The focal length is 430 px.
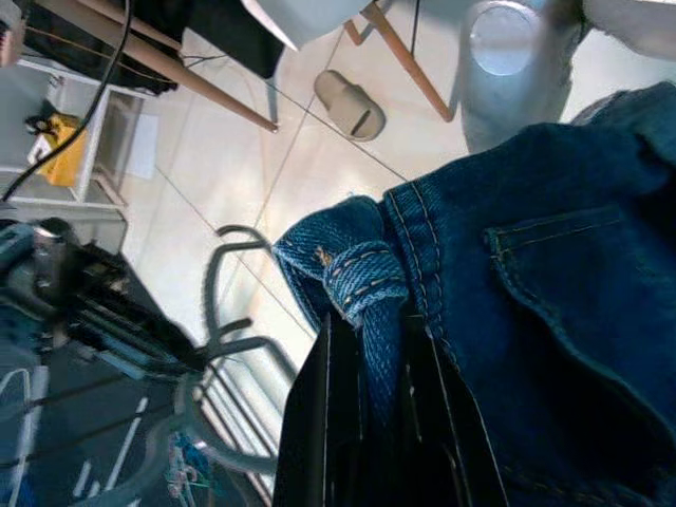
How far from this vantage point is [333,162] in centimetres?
113.4

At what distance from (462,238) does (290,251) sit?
60 millimetres

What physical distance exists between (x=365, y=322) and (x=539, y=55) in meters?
0.349

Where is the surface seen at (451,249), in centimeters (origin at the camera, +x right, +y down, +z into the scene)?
(3.5, 0.0, 13.3)

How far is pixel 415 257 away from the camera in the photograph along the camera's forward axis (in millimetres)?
127

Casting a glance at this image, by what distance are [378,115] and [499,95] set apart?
2.275 feet

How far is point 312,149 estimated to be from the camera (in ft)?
3.843

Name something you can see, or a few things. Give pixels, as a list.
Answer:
- jeans (528,263)

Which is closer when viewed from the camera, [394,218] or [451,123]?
[394,218]

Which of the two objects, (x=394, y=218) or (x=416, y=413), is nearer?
(x=416, y=413)

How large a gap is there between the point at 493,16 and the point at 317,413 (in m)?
0.359

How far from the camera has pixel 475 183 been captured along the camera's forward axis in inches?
5.73

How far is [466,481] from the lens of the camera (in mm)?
65

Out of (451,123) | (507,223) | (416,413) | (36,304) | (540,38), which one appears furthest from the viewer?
(451,123)

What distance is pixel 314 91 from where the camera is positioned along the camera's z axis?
1164 millimetres

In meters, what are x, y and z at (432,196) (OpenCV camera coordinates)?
(0.029, -0.017, 0.136)

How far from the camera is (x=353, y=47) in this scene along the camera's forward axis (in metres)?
1.080

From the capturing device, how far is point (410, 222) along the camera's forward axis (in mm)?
129
